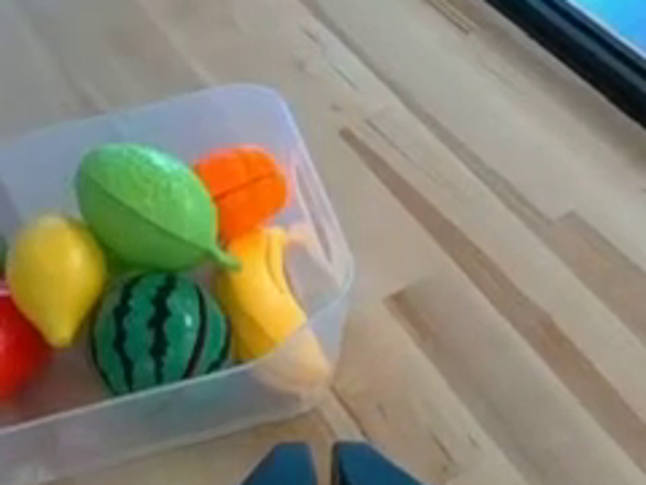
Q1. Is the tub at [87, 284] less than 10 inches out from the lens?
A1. no

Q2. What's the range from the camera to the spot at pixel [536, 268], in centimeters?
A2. 44.6 centimeters

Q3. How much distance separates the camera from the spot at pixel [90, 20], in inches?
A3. 23.9 inches

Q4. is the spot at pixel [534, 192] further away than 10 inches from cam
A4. yes

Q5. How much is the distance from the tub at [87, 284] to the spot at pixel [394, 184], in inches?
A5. 7.4 inches

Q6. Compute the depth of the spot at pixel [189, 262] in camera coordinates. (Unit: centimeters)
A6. 38.2 centimeters

